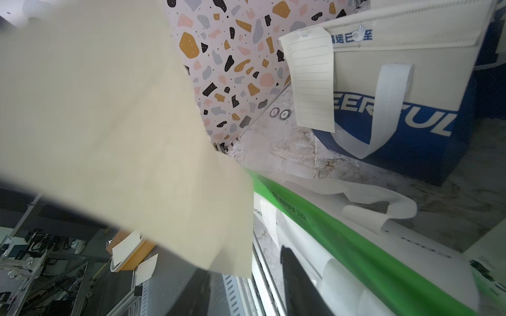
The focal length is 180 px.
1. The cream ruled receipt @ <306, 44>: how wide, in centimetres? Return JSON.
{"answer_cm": 6.5}
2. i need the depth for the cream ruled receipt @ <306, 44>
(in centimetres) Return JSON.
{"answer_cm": 23.3}
